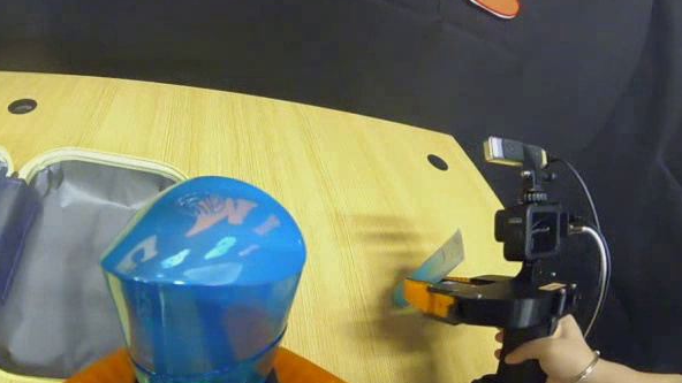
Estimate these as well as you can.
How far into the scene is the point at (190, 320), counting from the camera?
Somewhere near 6.8 centimetres.
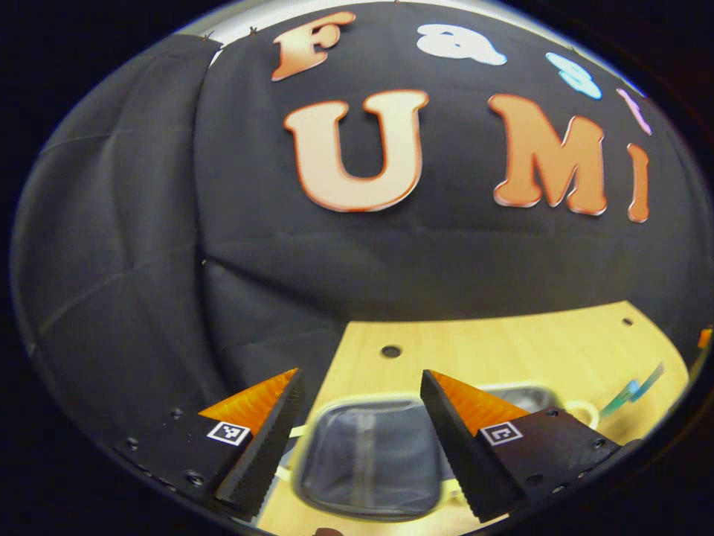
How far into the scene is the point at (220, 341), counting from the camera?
Somewhere near 67.7 centimetres.
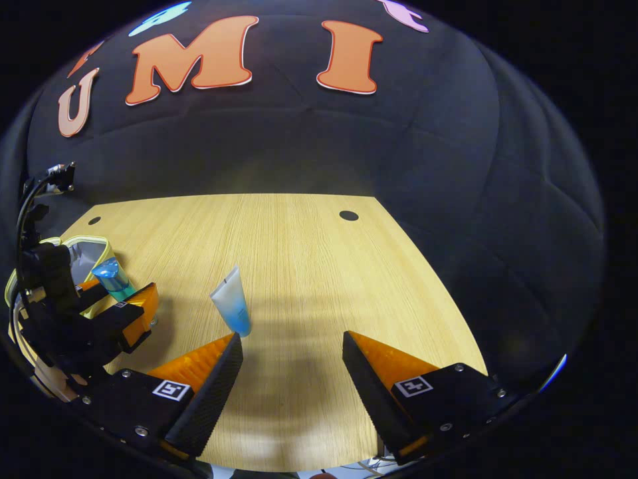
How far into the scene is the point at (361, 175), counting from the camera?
Somewhere near 62.5 centimetres.
